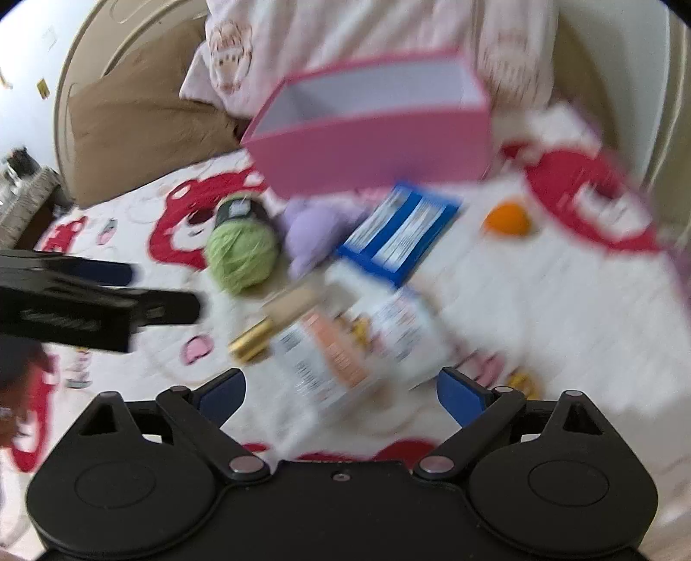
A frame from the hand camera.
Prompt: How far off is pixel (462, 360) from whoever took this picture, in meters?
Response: 0.243

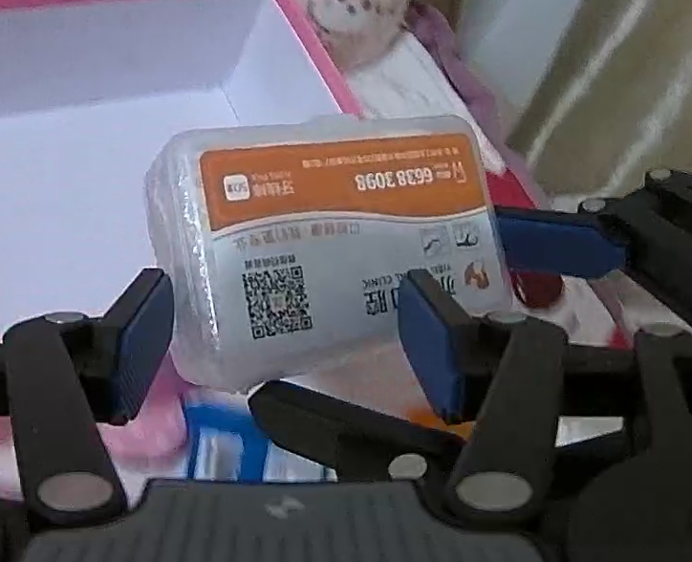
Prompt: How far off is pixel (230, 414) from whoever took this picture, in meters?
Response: 0.363

